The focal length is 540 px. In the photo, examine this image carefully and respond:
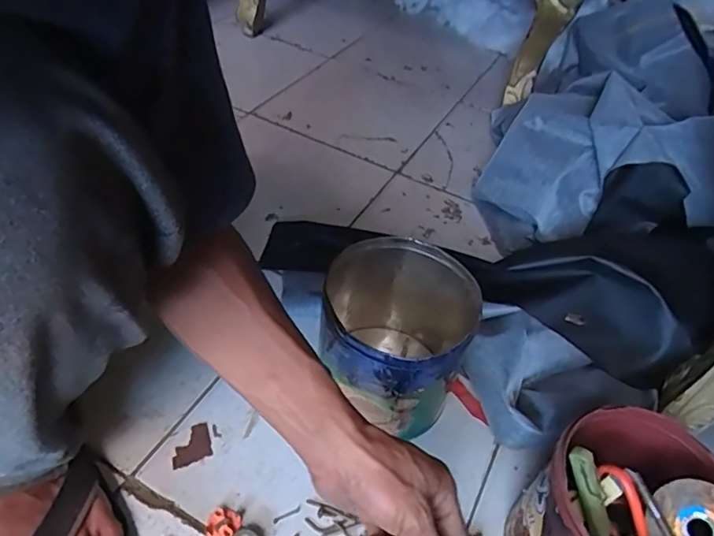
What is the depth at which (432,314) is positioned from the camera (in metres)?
0.61

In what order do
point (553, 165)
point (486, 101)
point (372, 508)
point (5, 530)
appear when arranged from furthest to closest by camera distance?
point (486, 101), point (553, 165), point (5, 530), point (372, 508)

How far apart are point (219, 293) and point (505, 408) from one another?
0.31 metres

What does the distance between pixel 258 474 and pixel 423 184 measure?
51.4cm

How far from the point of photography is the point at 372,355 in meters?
0.46

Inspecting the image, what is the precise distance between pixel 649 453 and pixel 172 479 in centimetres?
42.5

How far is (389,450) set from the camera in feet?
1.21

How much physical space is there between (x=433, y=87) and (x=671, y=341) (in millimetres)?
718

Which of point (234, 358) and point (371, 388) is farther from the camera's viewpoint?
point (371, 388)

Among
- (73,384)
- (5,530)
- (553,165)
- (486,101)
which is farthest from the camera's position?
(486,101)

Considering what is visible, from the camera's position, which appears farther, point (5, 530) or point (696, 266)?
point (696, 266)

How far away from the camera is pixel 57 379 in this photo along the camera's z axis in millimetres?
254

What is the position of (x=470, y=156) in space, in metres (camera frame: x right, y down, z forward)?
(0.202, -0.198, 0.956)

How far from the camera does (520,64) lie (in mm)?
923

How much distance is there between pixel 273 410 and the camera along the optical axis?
0.38 meters

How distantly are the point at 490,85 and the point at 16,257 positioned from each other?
101.8cm

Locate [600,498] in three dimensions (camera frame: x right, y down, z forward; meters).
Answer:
(0.185, 0.175, 0.407)

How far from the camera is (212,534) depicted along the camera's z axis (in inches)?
18.69

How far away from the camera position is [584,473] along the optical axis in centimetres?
39.7

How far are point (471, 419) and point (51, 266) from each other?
49.4 cm

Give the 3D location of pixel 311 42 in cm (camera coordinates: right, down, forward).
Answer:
(-9.7, -48.0, 114.5)

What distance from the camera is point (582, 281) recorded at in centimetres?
60.8

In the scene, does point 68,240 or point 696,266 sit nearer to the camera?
point 68,240
